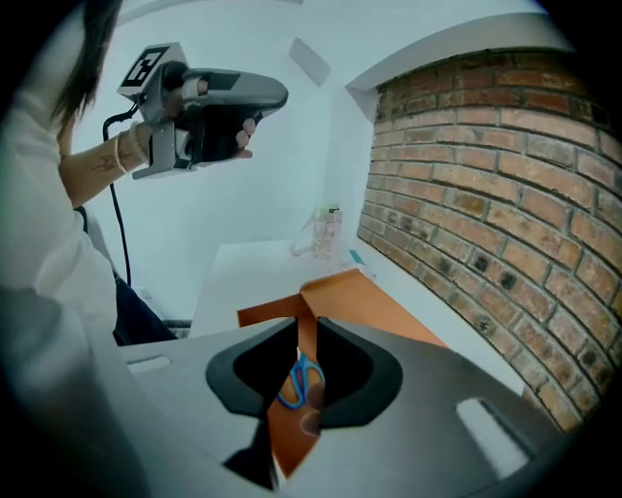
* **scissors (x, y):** (301, 380)
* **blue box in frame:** No.
